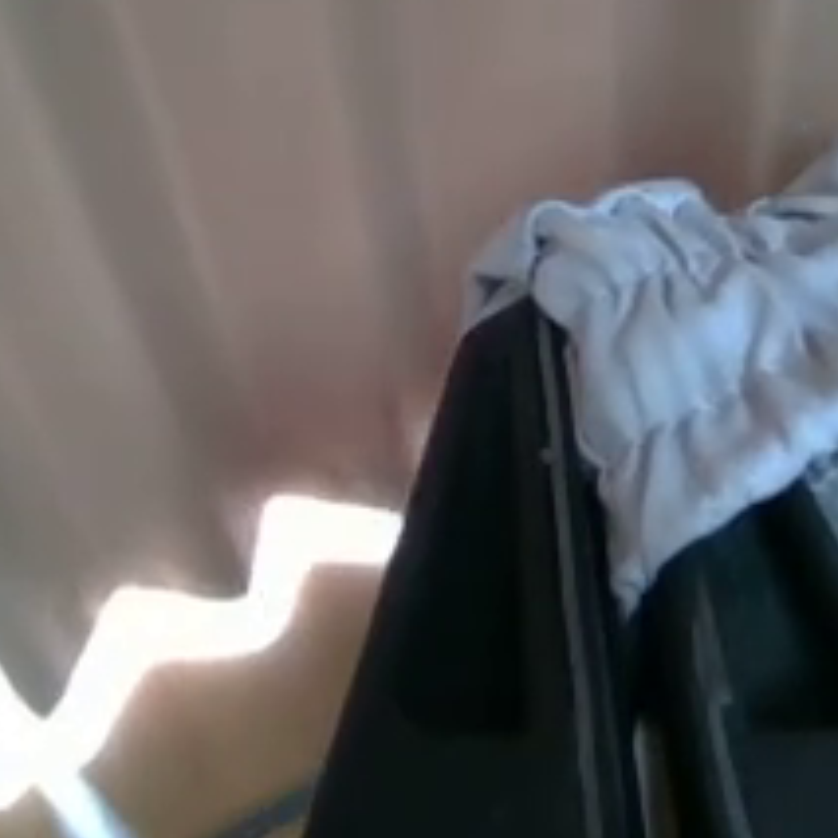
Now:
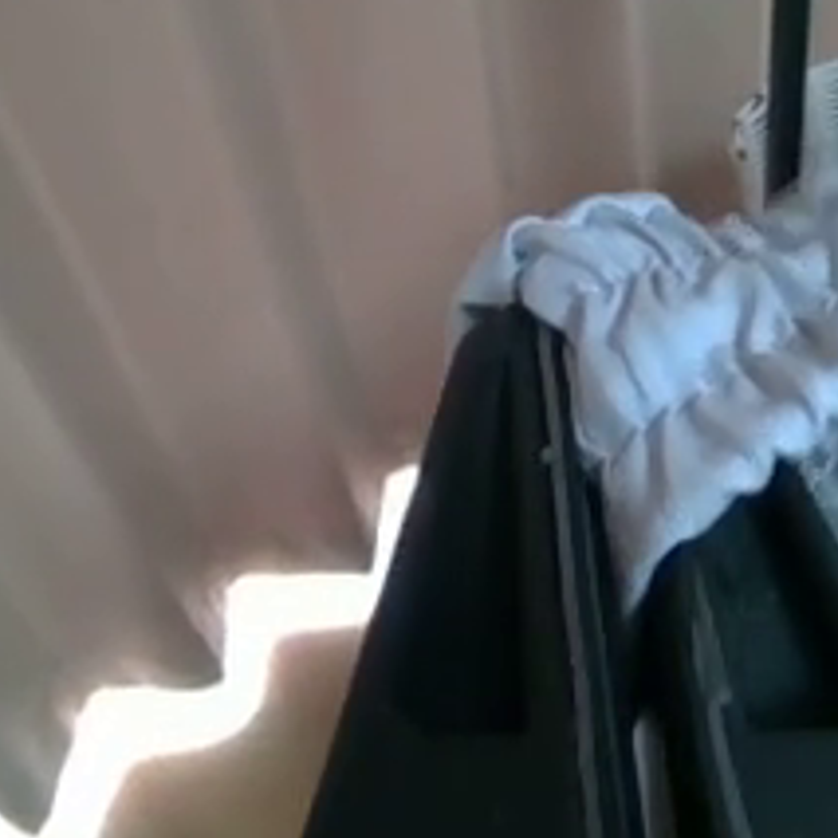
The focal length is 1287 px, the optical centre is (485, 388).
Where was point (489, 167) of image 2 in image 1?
[606, 111]
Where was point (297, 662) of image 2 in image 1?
[326, 590]
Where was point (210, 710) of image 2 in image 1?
[235, 622]
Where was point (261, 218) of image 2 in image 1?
[360, 138]
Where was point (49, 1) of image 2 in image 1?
out of view
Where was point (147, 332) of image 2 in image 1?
[228, 237]
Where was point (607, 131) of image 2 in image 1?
[730, 96]
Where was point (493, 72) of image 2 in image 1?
[618, 23]
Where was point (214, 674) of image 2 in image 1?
[242, 588]
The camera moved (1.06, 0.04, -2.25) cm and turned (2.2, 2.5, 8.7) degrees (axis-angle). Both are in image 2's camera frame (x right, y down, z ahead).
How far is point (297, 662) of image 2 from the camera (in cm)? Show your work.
Match in image 1: (326, 590)
Lens distortion: small
Corrected for the turn = (326, 590) rotated by (-2.2, -2.5, -8.7) degrees = (304, 669)
Parallax in x = 304 - 297 = 7 px, too small to triangulate
Depth ≈ 117.7 cm
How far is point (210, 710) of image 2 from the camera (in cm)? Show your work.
Match in image 1: (235, 622)
Lens distortion: small
Corrected for the turn = (235, 622) rotated by (-2.2, -2.5, -8.7) degrees = (217, 716)
Parallax in x = 217 - 210 = 7 px, too small to triangulate
Depth ≈ 114.2 cm
